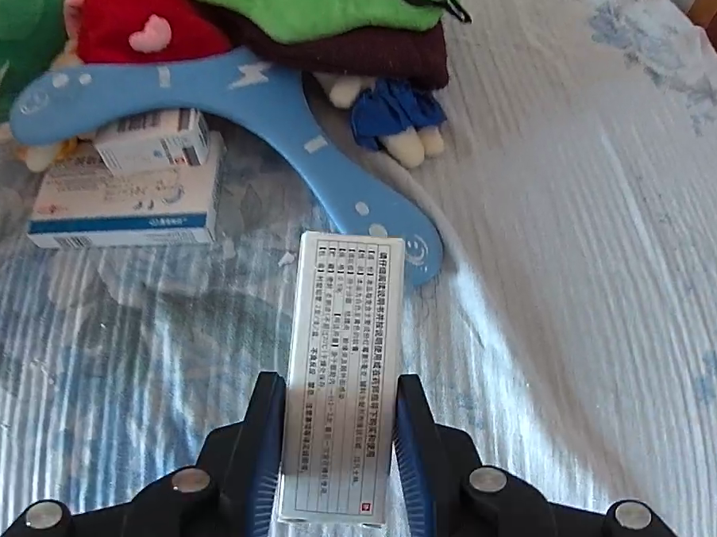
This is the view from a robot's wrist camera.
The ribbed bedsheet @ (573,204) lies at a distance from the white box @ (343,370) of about 25 centimeters.
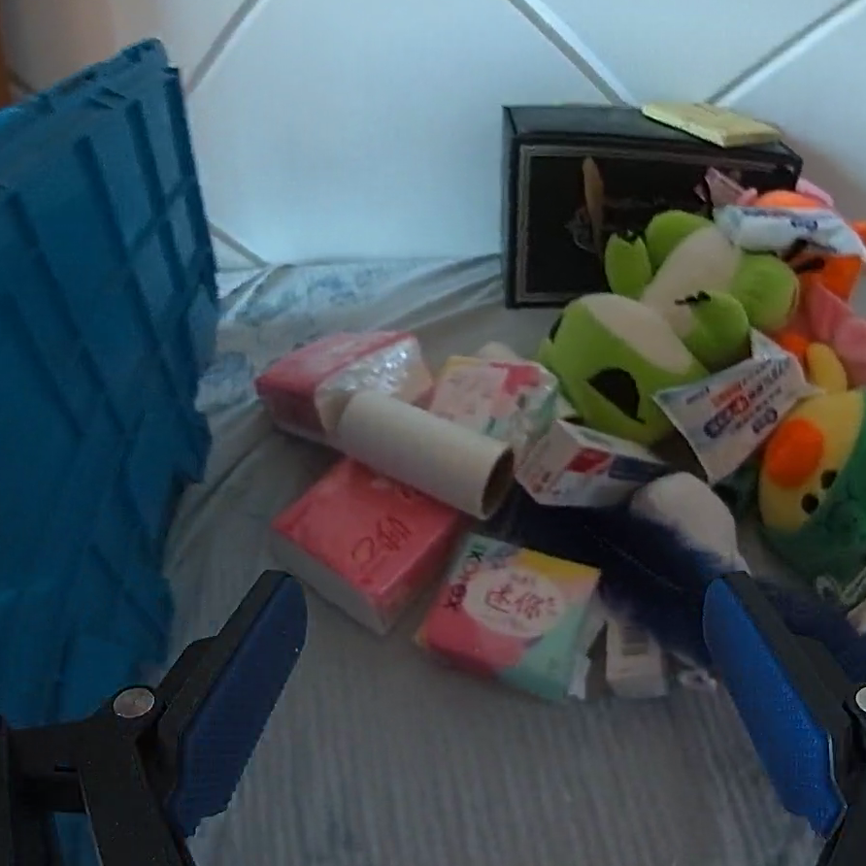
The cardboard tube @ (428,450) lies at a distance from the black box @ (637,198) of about 32 centimeters.
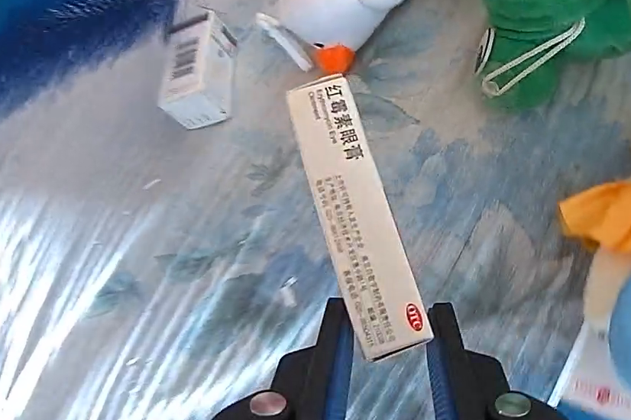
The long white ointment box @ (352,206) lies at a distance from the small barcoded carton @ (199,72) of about 17 centimeters.
